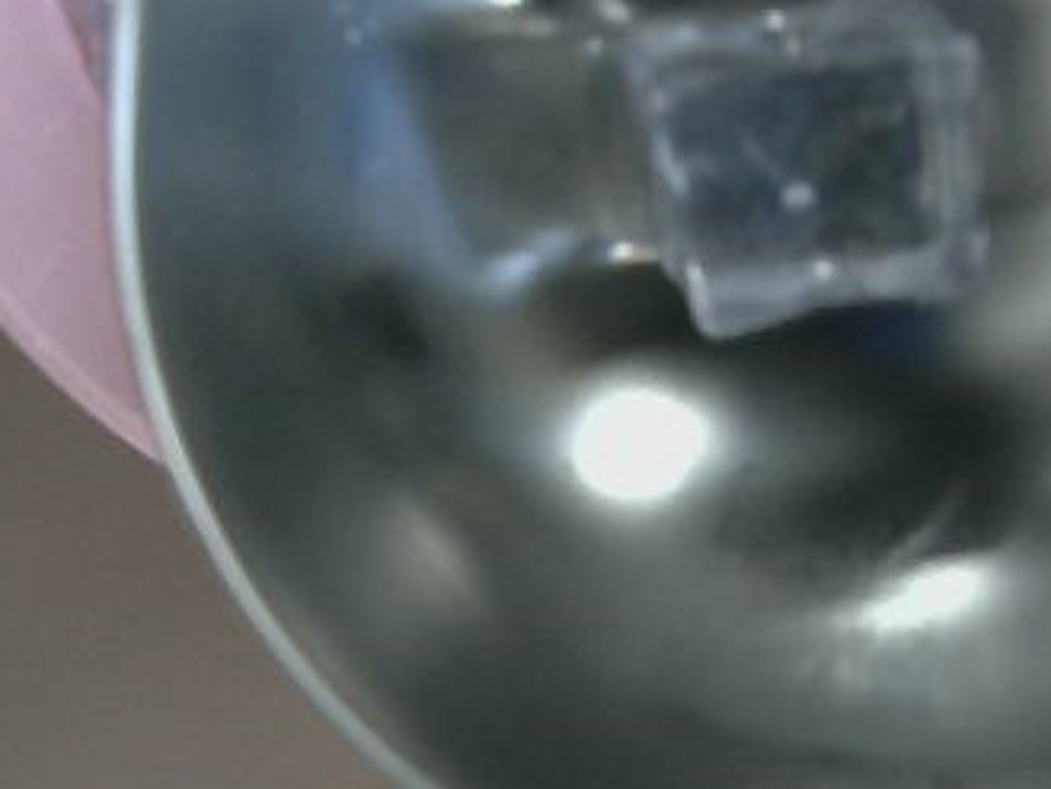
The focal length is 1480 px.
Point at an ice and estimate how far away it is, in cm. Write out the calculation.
Position in the image: (816, 129)
Edges: (654, 187), (978, 130)
Size in the image = √((978 − 654)² + (187 − 130)²) = 329 px
True size ≈ 2.5 cm
Depth = focal length × true size ÷ size in the image = 1480 × 2.5 ÷ 329 = 11.2 cm
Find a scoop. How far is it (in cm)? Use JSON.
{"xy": [908, 646], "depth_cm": 10.8}
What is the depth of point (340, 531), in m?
0.099
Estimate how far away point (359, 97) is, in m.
0.101
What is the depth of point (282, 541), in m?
0.096
